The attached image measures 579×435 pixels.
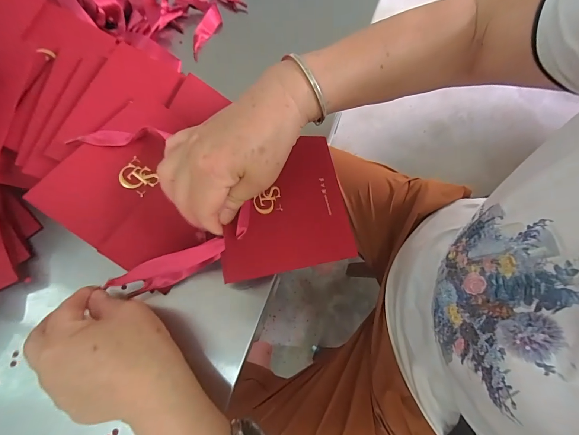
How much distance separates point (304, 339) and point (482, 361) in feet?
2.744

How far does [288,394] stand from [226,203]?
1.061 ft

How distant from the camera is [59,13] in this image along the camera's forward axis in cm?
33.6

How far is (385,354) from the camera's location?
0.404 meters

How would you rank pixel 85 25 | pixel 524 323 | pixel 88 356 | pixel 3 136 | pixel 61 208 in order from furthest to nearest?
pixel 85 25
pixel 3 136
pixel 61 208
pixel 524 323
pixel 88 356

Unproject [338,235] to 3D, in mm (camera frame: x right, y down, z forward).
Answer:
(52, 19, 309)

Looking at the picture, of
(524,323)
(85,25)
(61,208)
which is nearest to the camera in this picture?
(524,323)

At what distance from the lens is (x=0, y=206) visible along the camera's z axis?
0.283 meters

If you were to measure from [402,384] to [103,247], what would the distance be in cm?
38.6

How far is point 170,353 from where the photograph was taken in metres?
0.205

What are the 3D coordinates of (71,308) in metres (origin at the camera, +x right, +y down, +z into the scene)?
(-0.164, 0.069, 0.220)

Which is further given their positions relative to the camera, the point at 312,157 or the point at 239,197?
the point at 312,157

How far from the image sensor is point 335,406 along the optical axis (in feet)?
1.301

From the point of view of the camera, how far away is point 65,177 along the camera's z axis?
0.831 feet

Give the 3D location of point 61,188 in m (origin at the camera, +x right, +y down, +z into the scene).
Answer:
(-0.195, -0.025, 0.251)

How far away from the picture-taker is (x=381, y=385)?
0.384 meters

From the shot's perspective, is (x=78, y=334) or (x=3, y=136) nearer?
(x=78, y=334)

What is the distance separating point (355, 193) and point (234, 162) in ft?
1.054

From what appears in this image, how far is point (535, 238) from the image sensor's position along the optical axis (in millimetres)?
222

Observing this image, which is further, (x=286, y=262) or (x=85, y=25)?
(x=85, y=25)

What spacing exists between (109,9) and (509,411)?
0.565 metres

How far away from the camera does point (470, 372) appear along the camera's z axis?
0.239 metres

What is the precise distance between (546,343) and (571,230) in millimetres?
79
